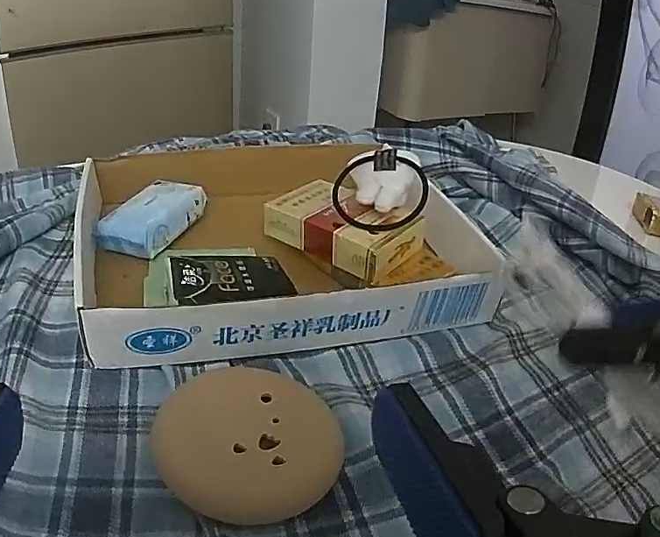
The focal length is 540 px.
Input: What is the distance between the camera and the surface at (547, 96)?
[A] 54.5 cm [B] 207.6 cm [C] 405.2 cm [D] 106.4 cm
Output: B
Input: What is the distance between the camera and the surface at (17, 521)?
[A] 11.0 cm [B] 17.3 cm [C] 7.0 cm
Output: B
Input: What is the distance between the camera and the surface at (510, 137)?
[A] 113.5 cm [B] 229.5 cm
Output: B
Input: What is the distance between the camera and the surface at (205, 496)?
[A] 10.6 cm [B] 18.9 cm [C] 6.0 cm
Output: B
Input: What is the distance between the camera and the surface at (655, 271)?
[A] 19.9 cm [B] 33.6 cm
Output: B
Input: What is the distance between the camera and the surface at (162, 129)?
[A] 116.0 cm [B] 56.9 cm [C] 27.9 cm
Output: A
